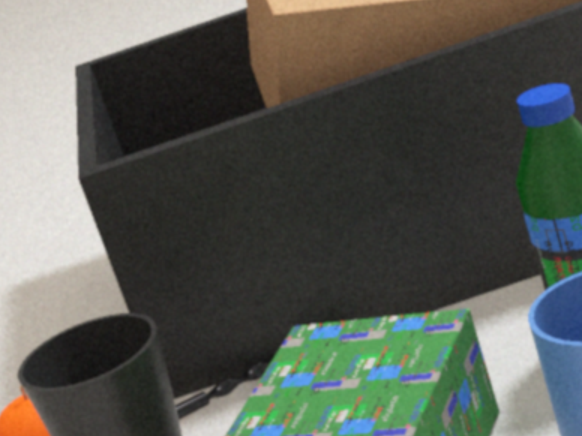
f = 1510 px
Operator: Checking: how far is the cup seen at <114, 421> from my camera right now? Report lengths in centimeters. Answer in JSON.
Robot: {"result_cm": 83.3}
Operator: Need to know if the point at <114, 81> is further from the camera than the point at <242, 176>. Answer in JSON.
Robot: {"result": true}
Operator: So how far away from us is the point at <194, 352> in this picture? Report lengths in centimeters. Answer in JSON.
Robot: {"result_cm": 101.0}
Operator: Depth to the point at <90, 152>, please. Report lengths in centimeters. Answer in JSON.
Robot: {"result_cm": 100.2}
